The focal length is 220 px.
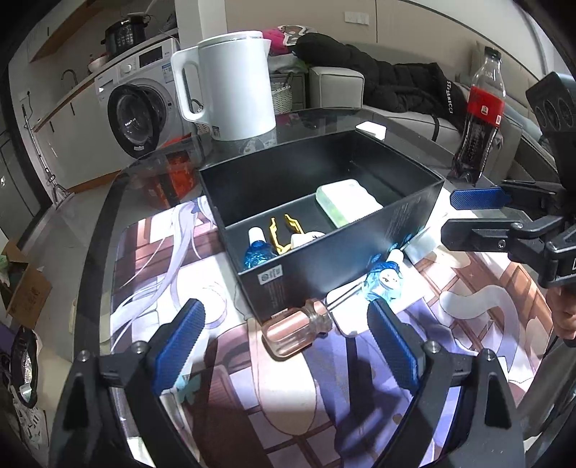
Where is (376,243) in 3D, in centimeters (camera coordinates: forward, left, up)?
(14.8, -6.4, -0.3)

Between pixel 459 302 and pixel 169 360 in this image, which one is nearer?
pixel 169 360

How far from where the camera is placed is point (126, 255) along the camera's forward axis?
209 millimetres

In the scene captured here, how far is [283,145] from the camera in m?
0.191

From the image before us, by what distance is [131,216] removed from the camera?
26.5 cm

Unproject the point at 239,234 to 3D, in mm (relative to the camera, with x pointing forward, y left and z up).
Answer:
(213, 46, 4)

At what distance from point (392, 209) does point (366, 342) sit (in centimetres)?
9.4

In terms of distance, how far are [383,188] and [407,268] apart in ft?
0.293

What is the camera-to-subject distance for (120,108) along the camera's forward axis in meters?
0.830

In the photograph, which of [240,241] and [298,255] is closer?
[298,255]

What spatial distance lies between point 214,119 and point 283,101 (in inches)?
26.15

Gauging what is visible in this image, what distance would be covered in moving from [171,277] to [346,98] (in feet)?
2.892

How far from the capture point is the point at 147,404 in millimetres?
44

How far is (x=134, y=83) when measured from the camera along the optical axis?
2.426ft

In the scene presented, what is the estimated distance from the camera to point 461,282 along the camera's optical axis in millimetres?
159

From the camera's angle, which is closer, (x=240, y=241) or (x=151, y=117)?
(x=240, y=241)

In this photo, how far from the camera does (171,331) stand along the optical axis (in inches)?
3.10

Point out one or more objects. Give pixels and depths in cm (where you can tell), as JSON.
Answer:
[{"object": "blue bottle", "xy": [385, 281], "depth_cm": 14.1}, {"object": "open black cardboard box", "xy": [346, 248], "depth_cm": 13.0}, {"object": "clear-handled screwdriver", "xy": [299, 324]}]
